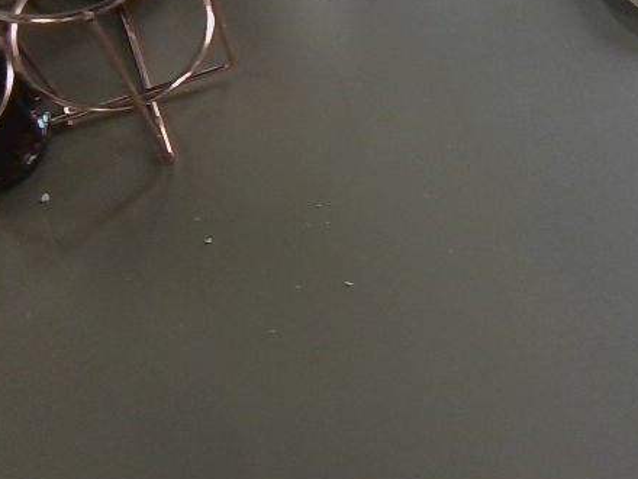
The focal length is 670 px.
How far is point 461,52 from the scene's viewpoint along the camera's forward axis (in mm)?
358

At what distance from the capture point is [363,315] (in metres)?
0.311

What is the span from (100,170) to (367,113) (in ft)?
0.446

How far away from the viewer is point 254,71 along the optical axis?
359mm

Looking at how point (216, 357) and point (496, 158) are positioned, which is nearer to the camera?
point (216, 357)

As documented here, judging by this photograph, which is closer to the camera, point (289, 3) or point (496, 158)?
point (496, 158)

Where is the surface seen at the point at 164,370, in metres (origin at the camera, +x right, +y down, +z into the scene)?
(-0.067, 0.057, 0.307)

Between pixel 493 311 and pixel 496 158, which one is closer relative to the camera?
pixel 493 311

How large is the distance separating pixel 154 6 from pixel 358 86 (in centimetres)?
12.4

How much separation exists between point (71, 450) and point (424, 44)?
0.853 ft

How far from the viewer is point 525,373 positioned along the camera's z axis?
0.298 m

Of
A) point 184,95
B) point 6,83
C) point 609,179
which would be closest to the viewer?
point 6,83

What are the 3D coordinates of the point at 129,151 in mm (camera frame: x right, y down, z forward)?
(-94, -44, 345)

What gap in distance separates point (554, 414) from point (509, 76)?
6.88 inches

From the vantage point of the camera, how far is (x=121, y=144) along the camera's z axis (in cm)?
34.7

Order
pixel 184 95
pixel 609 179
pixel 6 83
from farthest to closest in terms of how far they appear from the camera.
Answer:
pixel 184 95 > pixel 609 179 > pixel 6 83

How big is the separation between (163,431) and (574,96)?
260 mm

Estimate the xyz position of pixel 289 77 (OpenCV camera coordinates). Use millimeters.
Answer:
(-16, -86, 357)

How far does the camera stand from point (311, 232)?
326 millimetres

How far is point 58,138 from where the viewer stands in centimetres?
34.9

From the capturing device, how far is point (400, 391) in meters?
0.298

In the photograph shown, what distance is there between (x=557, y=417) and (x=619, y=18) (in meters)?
0.224

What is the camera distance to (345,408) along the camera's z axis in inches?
11.70
